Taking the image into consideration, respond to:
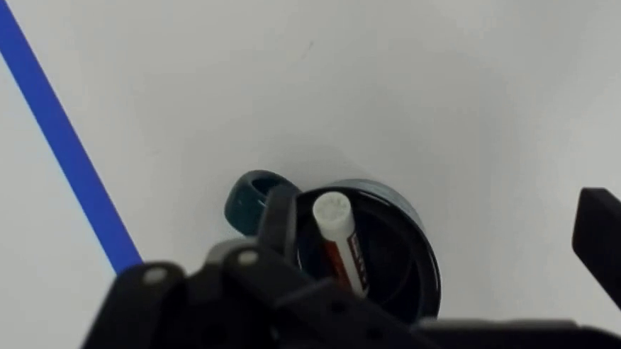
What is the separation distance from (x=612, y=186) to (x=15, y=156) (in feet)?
1.386

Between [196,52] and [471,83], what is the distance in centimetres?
19.2

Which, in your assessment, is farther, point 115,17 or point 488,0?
point 115,17

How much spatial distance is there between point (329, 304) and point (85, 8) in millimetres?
366

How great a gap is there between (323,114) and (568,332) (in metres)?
0.273

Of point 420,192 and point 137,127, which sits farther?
point 137,127

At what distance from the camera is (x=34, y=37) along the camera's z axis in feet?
1.291

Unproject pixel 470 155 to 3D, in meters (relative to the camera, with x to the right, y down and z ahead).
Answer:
(0.106, -0.013, 0.338)

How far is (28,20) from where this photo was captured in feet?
1.290

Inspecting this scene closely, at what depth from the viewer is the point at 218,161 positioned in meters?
0.373

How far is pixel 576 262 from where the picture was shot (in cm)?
33.0

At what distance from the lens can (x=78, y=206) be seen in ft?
1.303

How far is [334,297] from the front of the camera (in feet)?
0.312

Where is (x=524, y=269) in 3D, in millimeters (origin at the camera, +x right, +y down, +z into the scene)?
(140, 62, 337)

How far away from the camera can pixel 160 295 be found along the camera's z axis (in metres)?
0.103

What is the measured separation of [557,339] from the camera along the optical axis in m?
0.092

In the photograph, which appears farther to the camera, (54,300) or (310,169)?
(54,300)
